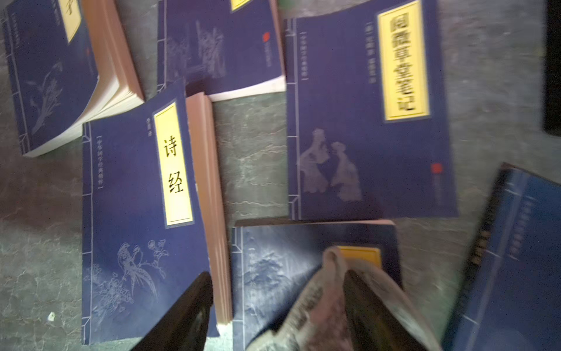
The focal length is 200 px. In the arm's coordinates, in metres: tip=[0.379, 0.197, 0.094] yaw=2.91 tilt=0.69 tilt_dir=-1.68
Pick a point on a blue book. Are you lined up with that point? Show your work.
Blue book: pixel (219, 38)
Going straight down, the gripper lands at: (286, 259)
Gap right in the picture ≈ -0.065 m
Gap up in the picture ≈ 0.194 m
Picture right, in the arm's axes = (cos(yaw), sin(yaw)) = (cos(2.91), sin(2.91)) = (-0.973, 0.230)
Picture up, in the arm's axes = (-sin(yaw), cos(yaw)) = (-0.230, -0.973)
Move = gap right × picture right + gap up × picture up = -0.065 × (-0.973, 0.230) + 0.194 × (-0.230, -0.973) = (0.019, -0.204) m
Target = tip + move = (0.379, 0.197) + (0.019, -0.204) = (0.398, -0.007) m
Distance to move = √(0.019² + (-0.204)²) = 0.205 m
Lined up (within 0.02 m)? 0.205 ≥ 0.02, so no
